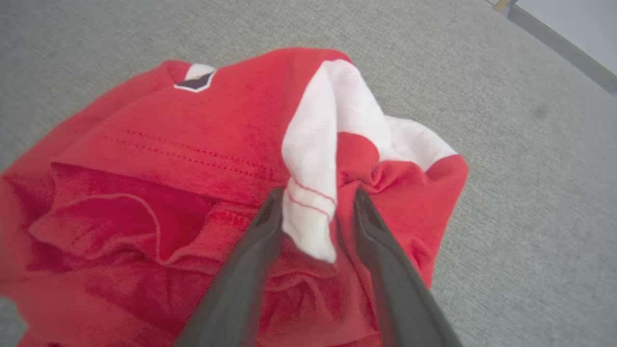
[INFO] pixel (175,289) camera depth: 96 millimeters
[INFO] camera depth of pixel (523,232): 151 millimeters
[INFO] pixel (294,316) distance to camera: 99 millimeters
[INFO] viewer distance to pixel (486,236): 146 millimeters
